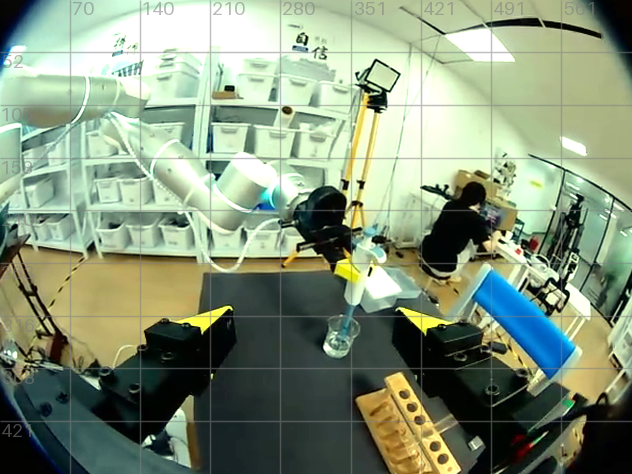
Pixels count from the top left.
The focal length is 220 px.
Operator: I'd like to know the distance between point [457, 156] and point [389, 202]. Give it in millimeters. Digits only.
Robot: 1431
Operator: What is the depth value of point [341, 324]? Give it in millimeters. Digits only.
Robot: 436
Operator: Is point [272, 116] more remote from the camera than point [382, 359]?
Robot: Yep
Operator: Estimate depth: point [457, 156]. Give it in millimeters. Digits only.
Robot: 2719
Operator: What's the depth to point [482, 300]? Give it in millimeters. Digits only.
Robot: 340
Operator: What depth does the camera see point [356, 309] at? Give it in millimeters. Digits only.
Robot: 596
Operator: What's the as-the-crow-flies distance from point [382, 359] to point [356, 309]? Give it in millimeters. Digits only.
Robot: 175
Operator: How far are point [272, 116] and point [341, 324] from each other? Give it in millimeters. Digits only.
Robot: 1924
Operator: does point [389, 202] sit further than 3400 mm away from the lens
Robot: Nope
